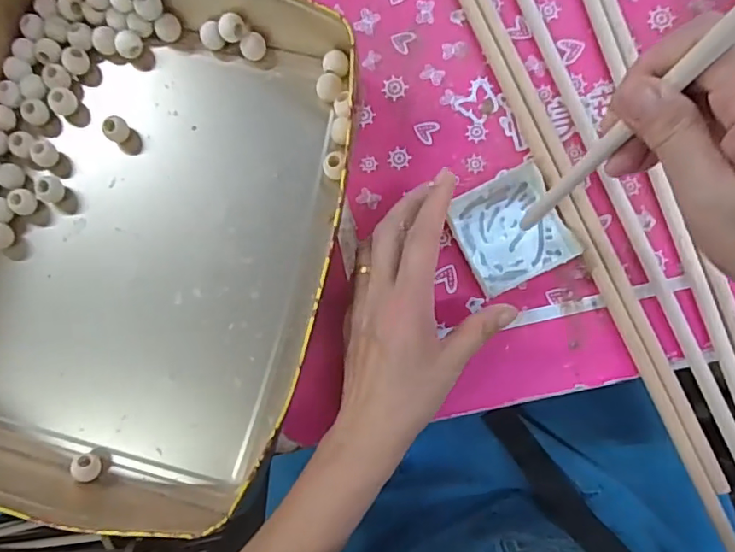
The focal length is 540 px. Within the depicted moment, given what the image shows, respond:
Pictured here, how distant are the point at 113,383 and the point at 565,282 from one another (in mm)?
341

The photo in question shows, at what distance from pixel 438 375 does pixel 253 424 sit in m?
0.144

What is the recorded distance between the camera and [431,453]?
47.3cm

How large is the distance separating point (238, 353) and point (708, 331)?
13.05 inches

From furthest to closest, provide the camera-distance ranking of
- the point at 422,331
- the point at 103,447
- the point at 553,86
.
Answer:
the point at 553,86, the point at 103,447, the point at 422,331

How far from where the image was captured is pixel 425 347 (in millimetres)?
326

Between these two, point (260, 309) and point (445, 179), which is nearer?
point (445, 179)

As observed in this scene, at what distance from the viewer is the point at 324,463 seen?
1.046ft

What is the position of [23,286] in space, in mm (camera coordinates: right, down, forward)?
(-265, 9, 403)

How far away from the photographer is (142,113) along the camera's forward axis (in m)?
0.421

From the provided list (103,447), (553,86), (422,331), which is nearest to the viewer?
(422,331)

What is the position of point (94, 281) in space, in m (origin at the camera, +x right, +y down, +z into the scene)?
(-0.206, 0.005, 0.398)

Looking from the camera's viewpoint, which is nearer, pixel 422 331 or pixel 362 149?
pixel 422 331

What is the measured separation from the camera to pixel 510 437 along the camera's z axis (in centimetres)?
45.7

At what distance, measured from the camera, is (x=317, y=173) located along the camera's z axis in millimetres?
408

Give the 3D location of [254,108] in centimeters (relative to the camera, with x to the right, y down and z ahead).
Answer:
(-8.7, -12.5, 41.9)

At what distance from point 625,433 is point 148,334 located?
380mm

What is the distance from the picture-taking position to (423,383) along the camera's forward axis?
32.3cm

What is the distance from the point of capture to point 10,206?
1.292 feet

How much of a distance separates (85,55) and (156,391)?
0.260m

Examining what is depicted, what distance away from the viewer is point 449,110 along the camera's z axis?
42.5 cm

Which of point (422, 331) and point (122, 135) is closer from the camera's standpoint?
point (422, 331)

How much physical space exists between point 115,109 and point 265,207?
0.142 m
